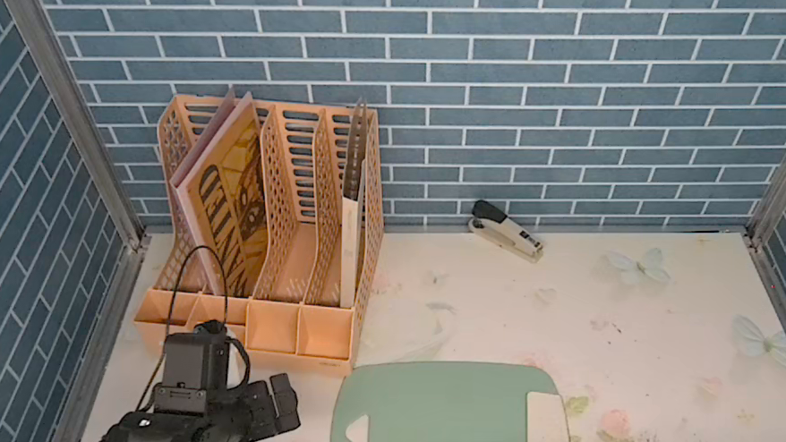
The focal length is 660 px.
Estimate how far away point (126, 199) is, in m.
1.20
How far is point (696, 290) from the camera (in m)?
1.16
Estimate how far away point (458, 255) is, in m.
1.20
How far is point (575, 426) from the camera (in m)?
0.98
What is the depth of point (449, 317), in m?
1.11
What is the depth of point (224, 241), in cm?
99.6
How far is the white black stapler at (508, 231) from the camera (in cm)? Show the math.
Opposite edges: (472, 213), (544, 249)
Actual span ≈ 14.8 cm
Apparent span = √((544 - 472)² + (249 - 213)²) = 80 px
Depth = focal length · actual span / apparent span = 660 · 14.8 / 80 = 122.1 cm
